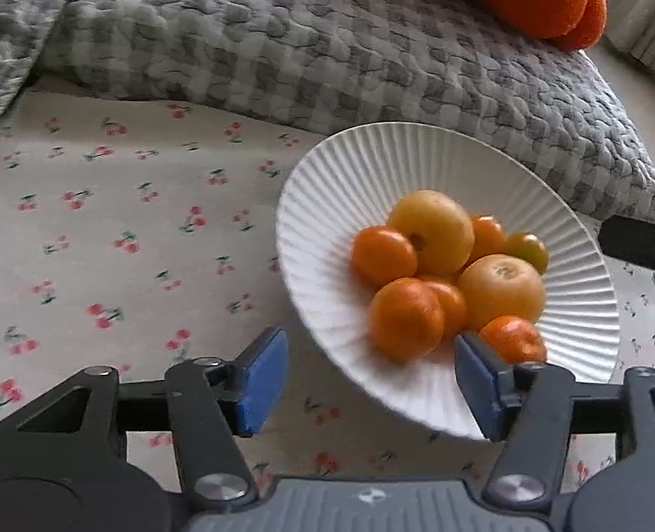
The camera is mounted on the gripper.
**Question:** depth of the surface at (152,231)
In inches, please. Just the number.
**Answer:** 11

**Question:** depth of the surface at (54,215)
In inches, please. Just the number.
**Answer:** 10

**Question:** depth of the surface at (67,245)
In inches, please. Just the number.
**Answer:** 10

